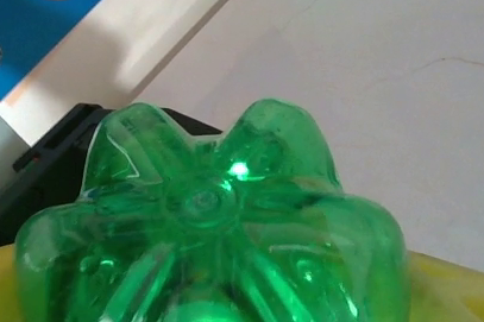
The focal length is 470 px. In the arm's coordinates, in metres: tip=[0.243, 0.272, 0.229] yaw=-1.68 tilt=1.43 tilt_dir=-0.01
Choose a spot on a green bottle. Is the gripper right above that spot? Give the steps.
Green bottle: at (208, 260)
Where the gripper would land: (206, 268)
Gap right in the image ~ 0.012 m
Gap up in the image ~ -0.013 m
Image right, in the arm's axes = (cos(yaw), sin(yaw)) = (cos(-1.68), sin(-1.68)) = (-0.109, -0.994)
Image up, in the arm's axes = (-sin(yaw), cos(yaw)) = (0.994, -0.109)
Move = gap right * image right + gap up * image up = 0.012 * (-0.109, -0.994) + (-0.013) * (0.994, -0.109) = (-0.014, -0.011) m
Goal = tip + move = (0.243, 0.272) + (-0.014, -0.011) = (0.229, 0.261) m
Length of the move = sqrt((-0.014)**2 + (-0.011)**2) = 0.018 m
Lined up (within 0.02 m)? 0.018 < 0.02, so yes
